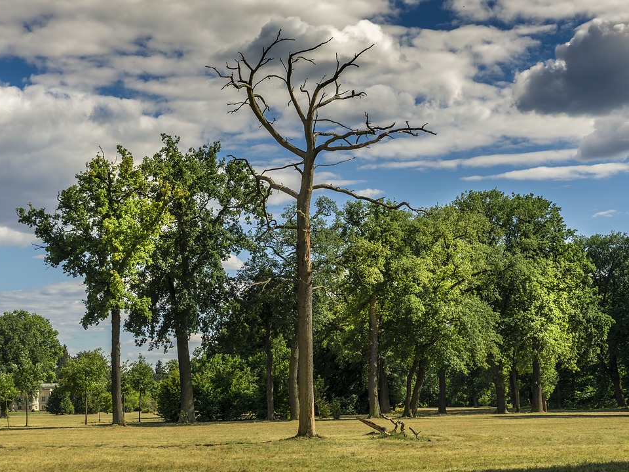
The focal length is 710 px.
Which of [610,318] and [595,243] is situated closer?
[610,318]

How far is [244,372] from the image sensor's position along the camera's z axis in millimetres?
54617

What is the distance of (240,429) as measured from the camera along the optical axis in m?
35.7

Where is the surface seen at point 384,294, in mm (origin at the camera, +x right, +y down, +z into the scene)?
(4291, 3609, 43627)

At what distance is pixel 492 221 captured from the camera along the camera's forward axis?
55.9m

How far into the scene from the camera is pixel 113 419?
42.0m

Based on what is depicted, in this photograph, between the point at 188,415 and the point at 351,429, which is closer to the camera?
the point at 351,429

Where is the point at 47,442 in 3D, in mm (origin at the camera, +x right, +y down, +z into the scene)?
(-10064, 7766, 26534)

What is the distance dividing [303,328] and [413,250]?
26328 mm

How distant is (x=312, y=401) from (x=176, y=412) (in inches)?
1317

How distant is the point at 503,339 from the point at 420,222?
10191mm

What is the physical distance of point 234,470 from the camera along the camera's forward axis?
15828 millimetres

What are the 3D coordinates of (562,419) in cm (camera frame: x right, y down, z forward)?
(1424, 1052, 4086)

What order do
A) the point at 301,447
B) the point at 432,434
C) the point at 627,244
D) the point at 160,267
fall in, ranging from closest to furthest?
the point at 301,447
the point at 432,434
the point at 160,267
the point at 627,244

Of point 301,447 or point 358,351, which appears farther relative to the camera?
point 358,351

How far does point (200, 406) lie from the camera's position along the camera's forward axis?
53.5 meters

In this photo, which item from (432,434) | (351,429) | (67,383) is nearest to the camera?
(432,434)

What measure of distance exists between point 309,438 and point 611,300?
49421mm

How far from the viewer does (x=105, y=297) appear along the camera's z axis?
1540 inches

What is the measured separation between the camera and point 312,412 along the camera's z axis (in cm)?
2375

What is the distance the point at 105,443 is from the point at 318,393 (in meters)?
26.7

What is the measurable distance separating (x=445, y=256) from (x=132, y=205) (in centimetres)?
2031

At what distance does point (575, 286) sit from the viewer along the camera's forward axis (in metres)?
56.0
